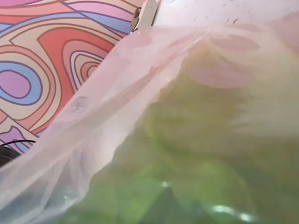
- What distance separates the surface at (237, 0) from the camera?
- 26.9 cm.
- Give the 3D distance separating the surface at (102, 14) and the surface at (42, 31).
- 13.1 cm.
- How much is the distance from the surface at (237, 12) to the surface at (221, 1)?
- 4.3 cm.
